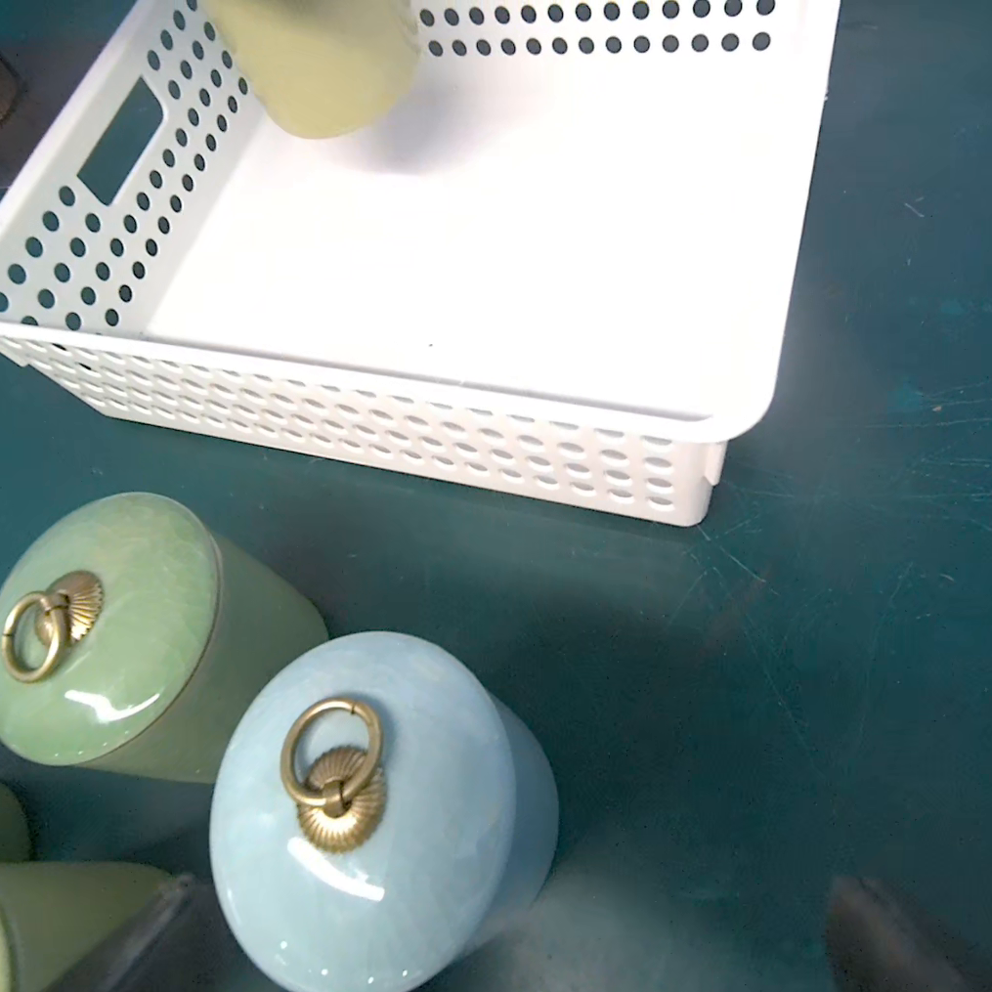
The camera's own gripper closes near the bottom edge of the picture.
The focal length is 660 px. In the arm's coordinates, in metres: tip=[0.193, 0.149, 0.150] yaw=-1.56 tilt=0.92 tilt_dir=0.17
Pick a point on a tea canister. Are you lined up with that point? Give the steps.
Tea canister: at (324, 69)
Going straight down, the gripper lands at: (601, 912)
Offset right in the picture ~ -0.092 m
Offset up in the picture ~ 0.289 m
Picture right, in the arm's axes = (cos(yaw), sin(yaw)) = (cos(-1.56), sin(-1.56)) = (0.011, -1.000)
Picture up, in the arm's axes = (-sin(yaw), cos(yaw)) = (1.000, 0.011)
Move = offset right * picture right + offset up * picture up = -0.092 * (0.011, -1.000) + 0.289 * (1.000, 0.011) = (0.288, 0.095) m
Target = tip + move = (0.193, 0.149) + (0.288, 0.095) = (0.481, 0.244) m
Distance to move = sqrt(0.288**2 + 0.095**2) = 0.303 m
Lined up (within 0.02 m)? 0.303 >= 0.02, so no
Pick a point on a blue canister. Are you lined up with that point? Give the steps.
Blue canister: at (377, 841)
Going straight down, the gripper lands at: (601, 912)
Offset right in the picture ~ -0.045 m
Offset up in the picture ~ 0.014 m
Picture right, in the arm's axes = (cos(yaw), sin(yaw)) = (cos(-1.56), sin(-1.56)) = (0.011, -1.000)
Picture up, in the arm's axes = (-sin(yaw), cos(yaw)) = (1.000, 0.011)
Move = offset right * picture right + offset up * picture up = -0.045 * (0.011, -1.000) + 0.014 * (1.000, 0.011) = (0.014, 0.045) m
Target = tip + move = (0.193, 0.149) + (0.014, 0.045) = (0.207, 0.194) m
Distance to move = sqrt(0.014**2 + 0.045**2) = 0.047 m
Lined up (within 0.02 m)? 0.047 >= 0.02, so no
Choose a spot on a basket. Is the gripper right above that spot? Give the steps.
Basket: at (385, 425)
Going straight down, the gripper lands at: (601, 912)
Offset right in the picture ~ -0.072 m
Offset up in the picture ~ 0.158 m
Picture right, in the arm's axes = (cos(yaw), sin(yaw)) = (cos(-1.56), sin(-1.56)) = (0.011, -1.000)
Picture up, in the arm's axes = (-sin(yaw), cos(yaw)) = (1.000, 0.011)
Move = offset right * picture right + offset up * picture up = -0.072 * (0.011, -1.000) + 0.158 * (1.000, 0.011) = (0.157, 0.074) m
Target = tip + move = (0.193, 0.149) + (0.157, 0.074) = (0.350, 0.223) m
Distance to move = sqrt(0.157**2 + 0.074**2) = 0.174 m
Lined up (within 0.02 m)? 0.174 >= 0.02, so no
